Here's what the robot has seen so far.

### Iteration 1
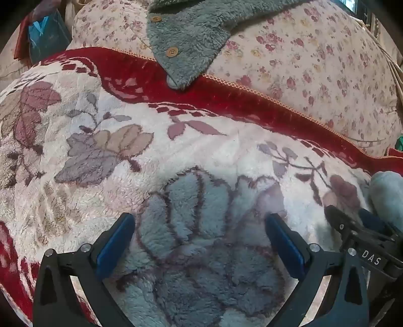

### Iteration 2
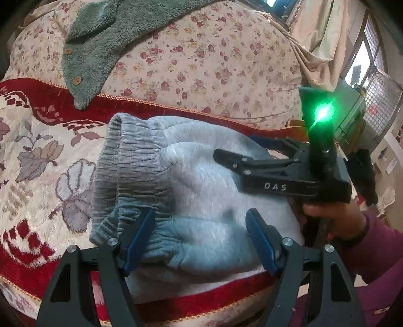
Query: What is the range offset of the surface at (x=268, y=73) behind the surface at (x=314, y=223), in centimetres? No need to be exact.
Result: The surface at (x=268, y=73) is farther by 39 centimeters.
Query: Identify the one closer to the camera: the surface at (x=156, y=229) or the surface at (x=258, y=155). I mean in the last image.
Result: The surface at (x=156, y=229), it seems.
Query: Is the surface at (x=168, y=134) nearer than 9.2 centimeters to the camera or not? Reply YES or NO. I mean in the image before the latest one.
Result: NO
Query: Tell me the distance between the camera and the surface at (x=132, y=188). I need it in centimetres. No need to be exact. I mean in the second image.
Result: The camera is 11 centimeters from the surface at (x=132, y=188).
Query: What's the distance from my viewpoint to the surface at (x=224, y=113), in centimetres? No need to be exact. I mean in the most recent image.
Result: Close to 51 centimeters.
